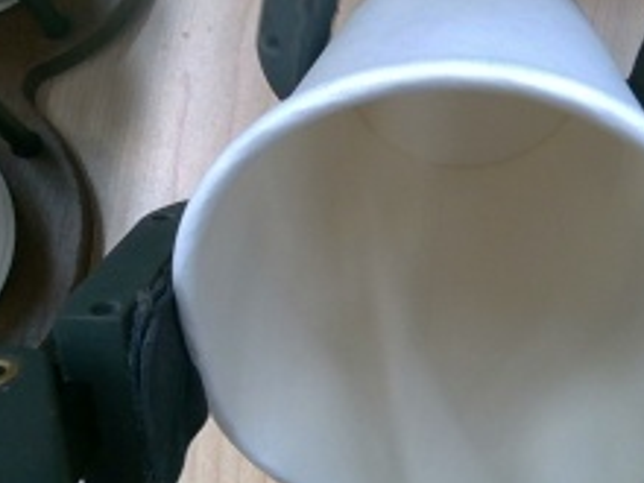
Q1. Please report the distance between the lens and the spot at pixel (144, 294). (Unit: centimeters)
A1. 7.0

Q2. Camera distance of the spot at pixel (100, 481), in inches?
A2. 2.9

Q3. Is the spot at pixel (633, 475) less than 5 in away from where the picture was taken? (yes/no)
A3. yes

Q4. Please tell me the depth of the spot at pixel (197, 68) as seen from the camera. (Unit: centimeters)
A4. 21.0

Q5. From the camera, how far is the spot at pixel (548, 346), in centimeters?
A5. 9.6

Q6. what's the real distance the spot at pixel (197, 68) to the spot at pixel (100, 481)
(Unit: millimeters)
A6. 161

